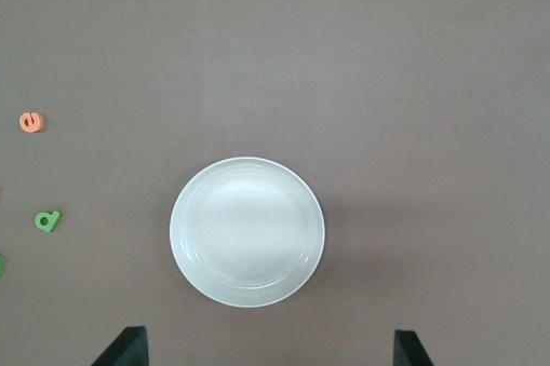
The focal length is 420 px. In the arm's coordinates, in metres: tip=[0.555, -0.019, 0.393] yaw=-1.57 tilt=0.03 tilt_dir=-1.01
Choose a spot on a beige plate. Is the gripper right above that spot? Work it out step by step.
Beige plate: pixel (246, 232)
Going straight down, the gripper lands at: (283, 201)
Offset right in the image ≈ -0.050 m
Offset up in the image ≈ -0.041 m
Image right, in the arm's axes = (cos(yaw), sin(yaw)) = (cos(-1.57), sin(-1.57)) = (0.001, -1.000)
Image up, in the arm's axes = (-sin(yaw), cos(yaw)) = (1.000, 0.001)
Move = offset right * image right + offset up * image up = -0.050 * (0.001, -1.000) + (-0.041) * (1.000, 0.001) = (-0.041, 0.050) m
New position = tip + move = (0.555, -0.019) + (-0.041, 0.050) = (0.514, 0.031) m
Distance to move = sqrt((-0.041)^2 + 0.050^2) = 0.065 m
Lined up (within 0.02 m)? 0.065 >= 0.02, so no
